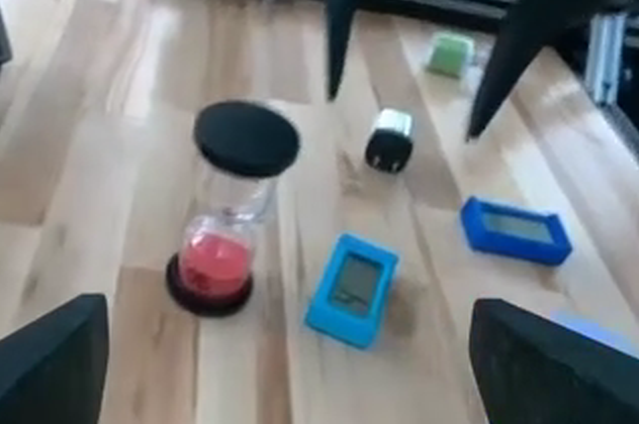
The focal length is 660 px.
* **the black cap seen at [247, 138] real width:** 4.6 centimetres
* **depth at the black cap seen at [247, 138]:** 27.8 centimetres
